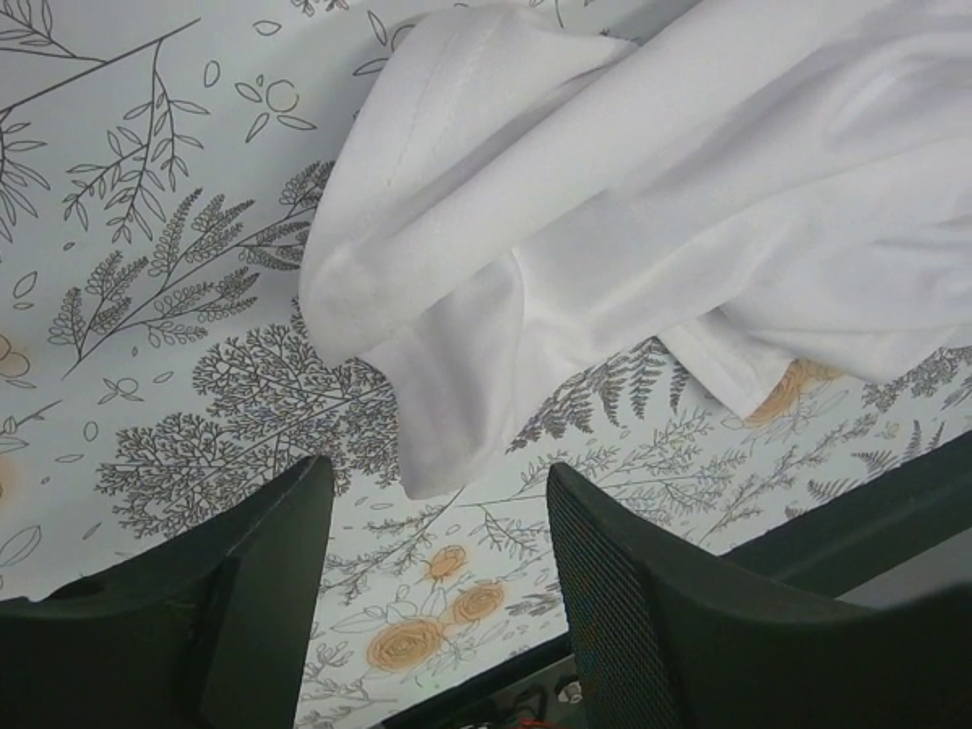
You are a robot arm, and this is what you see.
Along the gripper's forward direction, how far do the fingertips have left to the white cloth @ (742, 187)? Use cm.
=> around 9.0 centimetres
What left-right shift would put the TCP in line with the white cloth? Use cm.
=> 9.2 centimetres to the right
